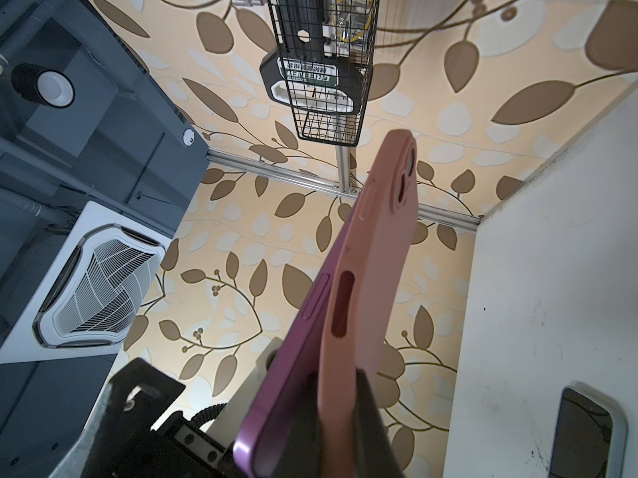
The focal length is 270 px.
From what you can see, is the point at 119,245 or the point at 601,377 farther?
the point at 119,245

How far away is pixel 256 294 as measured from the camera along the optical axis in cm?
84.8

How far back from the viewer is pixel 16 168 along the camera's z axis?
1.589m

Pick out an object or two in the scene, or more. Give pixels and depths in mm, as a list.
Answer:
- pink phone case (371, 269): 101 mm

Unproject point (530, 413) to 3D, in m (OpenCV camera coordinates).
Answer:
(0.300, 0.230, 0.365)

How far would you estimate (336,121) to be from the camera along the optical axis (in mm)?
370

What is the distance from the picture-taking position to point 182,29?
53.5 cm

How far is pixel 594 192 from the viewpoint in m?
0.340

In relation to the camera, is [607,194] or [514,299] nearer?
[607,194]

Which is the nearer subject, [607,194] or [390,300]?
[390,300]

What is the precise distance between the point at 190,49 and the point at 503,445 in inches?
35.23

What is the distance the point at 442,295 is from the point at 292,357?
2.559 ft

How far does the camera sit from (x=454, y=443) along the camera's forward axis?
0.576 metres

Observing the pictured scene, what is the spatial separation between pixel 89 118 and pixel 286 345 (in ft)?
7.925

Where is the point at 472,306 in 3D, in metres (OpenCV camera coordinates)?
(0.387, 0.159, 0.655)

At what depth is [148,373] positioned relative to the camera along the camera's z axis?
0.521ft

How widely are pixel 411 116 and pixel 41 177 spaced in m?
2.205

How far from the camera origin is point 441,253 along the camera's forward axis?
0.796 m
